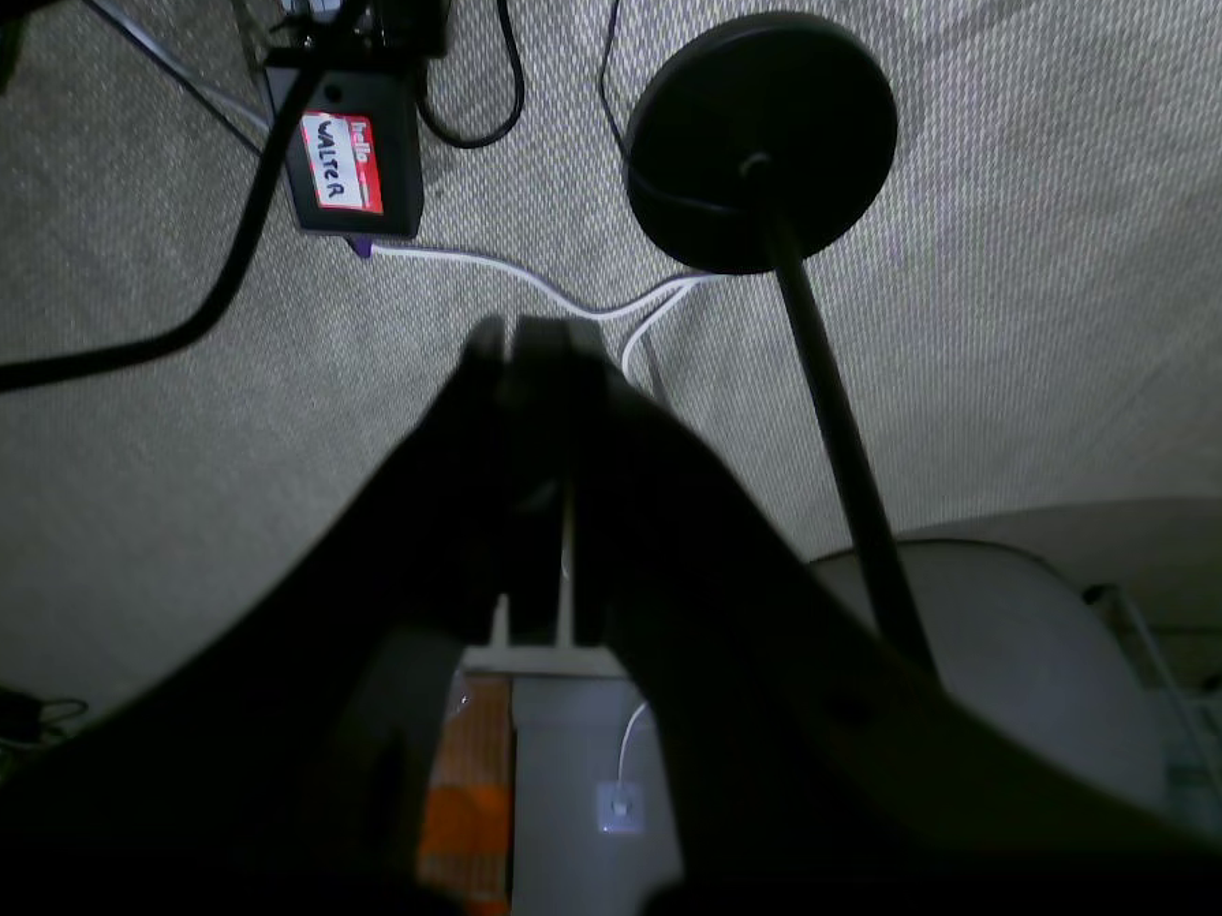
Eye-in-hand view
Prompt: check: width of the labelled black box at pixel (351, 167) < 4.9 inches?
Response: yes

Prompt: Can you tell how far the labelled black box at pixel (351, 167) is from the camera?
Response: Relative to the camera, the labelled black box at pixel (351, 167) sits at a depth of 0.57 meters.

